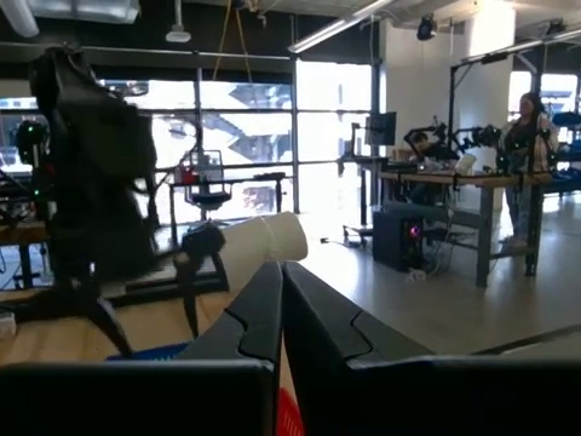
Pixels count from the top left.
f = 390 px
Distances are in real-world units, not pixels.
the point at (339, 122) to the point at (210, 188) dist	1.83 meters
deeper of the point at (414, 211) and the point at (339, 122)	The point at (339, 122)
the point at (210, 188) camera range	4.57 meters
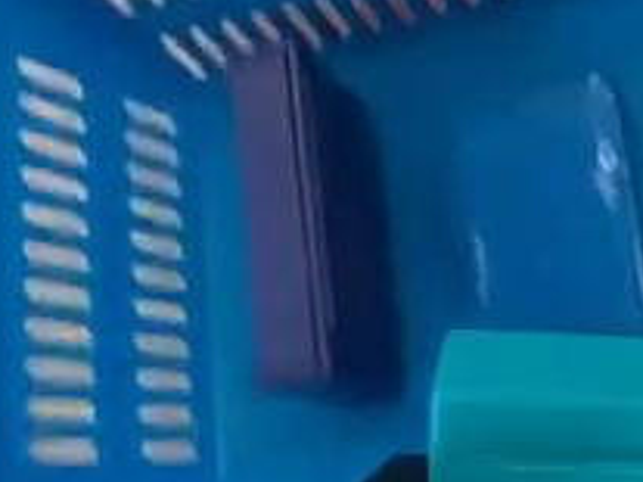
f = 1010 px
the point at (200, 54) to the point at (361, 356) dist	0.08 meters
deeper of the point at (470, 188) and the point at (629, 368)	The point at (470, 188)
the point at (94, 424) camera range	0.19 meters
